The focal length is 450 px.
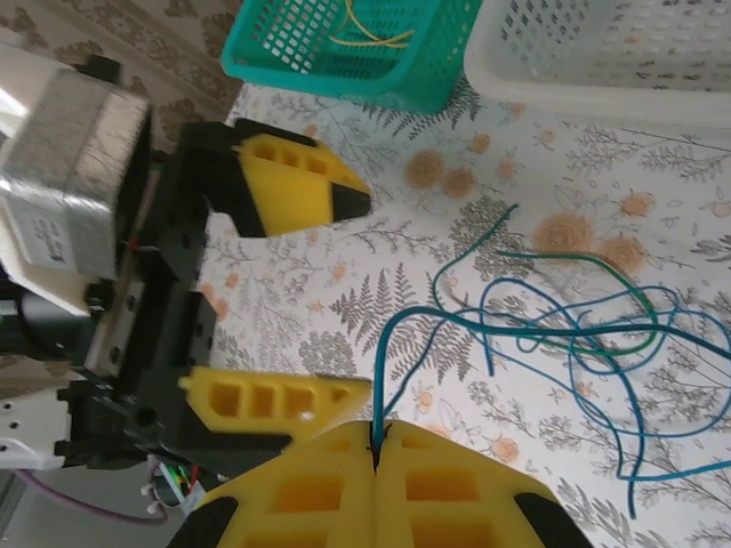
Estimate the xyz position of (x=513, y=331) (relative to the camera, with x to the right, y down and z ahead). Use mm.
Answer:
(110, 44, 341)

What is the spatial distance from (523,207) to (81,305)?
0.311 meters

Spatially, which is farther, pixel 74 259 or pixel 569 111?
pixel 569 111

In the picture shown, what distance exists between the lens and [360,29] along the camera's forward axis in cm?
51.0

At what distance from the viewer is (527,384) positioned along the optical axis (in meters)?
0.326

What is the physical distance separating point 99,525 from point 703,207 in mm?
716

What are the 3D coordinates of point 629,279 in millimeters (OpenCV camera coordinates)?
(179, 4, 304)

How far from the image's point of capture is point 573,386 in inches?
12.14

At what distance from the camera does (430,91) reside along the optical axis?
1.271 ft

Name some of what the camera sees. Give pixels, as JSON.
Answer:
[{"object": "blue cable", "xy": [400, 331]}]

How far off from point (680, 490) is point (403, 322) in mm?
222

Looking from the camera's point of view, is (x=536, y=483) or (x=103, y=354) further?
(x=103, y=354)

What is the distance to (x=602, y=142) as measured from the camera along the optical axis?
0.334 metres

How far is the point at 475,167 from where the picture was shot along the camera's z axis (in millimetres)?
391

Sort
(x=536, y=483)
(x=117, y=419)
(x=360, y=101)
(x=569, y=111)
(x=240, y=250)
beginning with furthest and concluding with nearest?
(x=240, y=250), (x=360, y=101), (x=117, y=419), (x=569, y=111), (x=536, y=483)

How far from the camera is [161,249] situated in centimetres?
16.2

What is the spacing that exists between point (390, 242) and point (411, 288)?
0.053 metres

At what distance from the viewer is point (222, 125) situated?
19.7 cm
